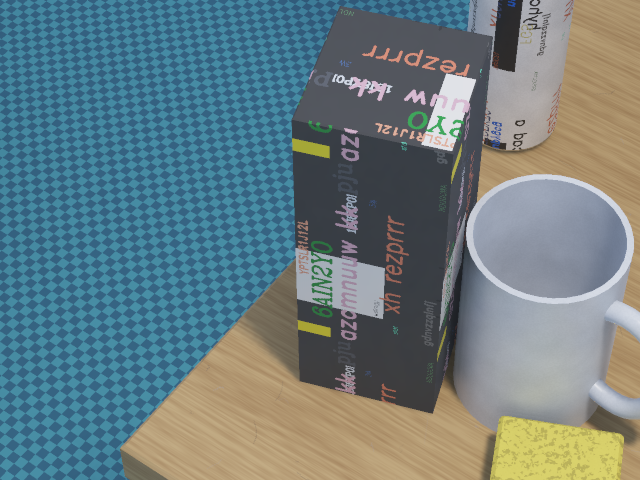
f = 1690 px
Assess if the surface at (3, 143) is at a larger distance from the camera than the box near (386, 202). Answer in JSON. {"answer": true}
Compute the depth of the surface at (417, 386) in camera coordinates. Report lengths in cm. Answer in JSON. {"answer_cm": 80.4}
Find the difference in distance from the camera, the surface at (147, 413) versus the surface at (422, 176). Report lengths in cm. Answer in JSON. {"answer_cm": 97.4}
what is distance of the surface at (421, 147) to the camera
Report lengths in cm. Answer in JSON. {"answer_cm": 67.5}
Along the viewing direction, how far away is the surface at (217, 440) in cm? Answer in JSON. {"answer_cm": 81.0}
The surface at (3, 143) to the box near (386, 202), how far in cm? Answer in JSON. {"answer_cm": 124.7}
